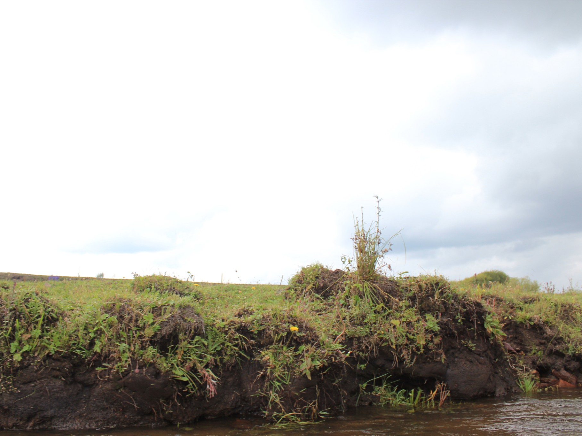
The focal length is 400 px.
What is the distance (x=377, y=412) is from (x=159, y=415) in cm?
256

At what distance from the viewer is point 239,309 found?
16.9ft

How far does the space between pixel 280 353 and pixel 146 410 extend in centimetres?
158

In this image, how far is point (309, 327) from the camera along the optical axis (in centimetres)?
491

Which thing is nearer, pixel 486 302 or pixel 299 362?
pixel 299 362

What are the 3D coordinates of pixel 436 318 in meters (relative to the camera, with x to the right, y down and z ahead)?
(2.09, 1.45, 5.84)

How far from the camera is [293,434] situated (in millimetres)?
4011

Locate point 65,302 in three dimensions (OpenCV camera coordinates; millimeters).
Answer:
(-2793, 1053, 4930)

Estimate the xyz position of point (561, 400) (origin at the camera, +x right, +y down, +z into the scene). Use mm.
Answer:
(3807, 2570, 5760)

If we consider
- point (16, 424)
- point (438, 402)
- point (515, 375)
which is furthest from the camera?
point (515, 375)

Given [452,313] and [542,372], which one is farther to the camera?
[542,372]

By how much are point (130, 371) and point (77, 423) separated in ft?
2.76

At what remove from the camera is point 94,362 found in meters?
4.37

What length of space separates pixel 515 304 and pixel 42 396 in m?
7.99

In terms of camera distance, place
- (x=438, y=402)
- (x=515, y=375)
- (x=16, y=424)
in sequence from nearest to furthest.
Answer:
(x=16, y=424) < (x=438, y=402) < (x=515, y=375)

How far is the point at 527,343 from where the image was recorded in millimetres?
7409

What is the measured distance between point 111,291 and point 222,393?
2550 mm

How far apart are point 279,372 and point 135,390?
1549 millimetres

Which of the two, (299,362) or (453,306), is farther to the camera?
(453,306)

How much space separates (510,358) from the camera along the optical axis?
6749mm

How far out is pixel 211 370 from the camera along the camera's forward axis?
4.55 meters

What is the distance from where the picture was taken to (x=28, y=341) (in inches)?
172

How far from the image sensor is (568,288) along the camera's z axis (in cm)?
1142
